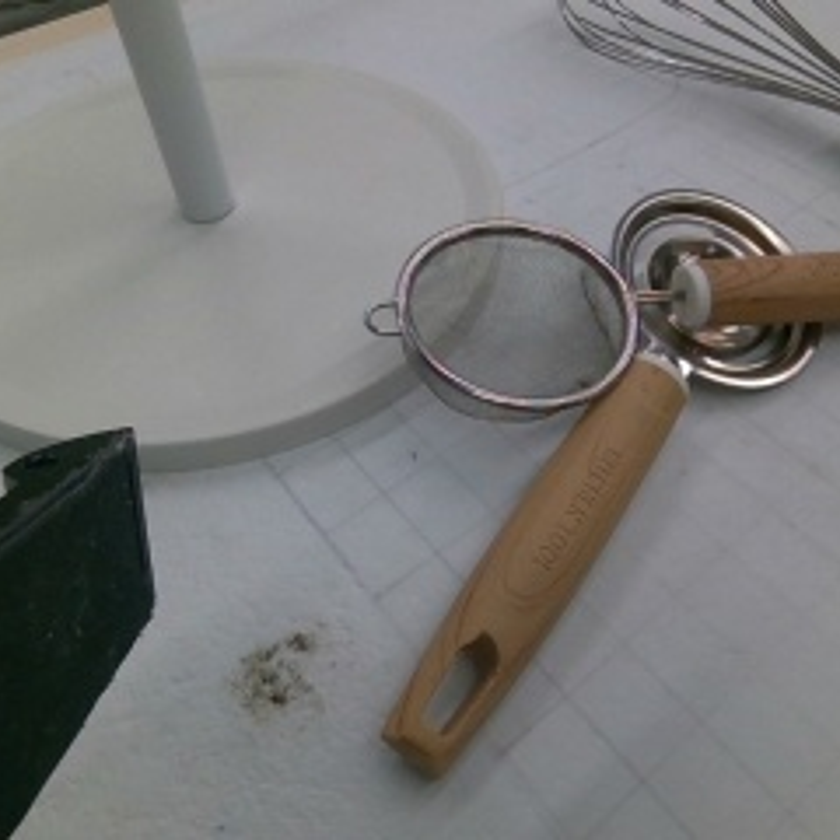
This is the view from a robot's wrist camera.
the wooden handle at pixel (523, 582) z distance from camera - 17.3 cm.
the wooden handle at pixel (523, 582)_width - 2.2 cm.
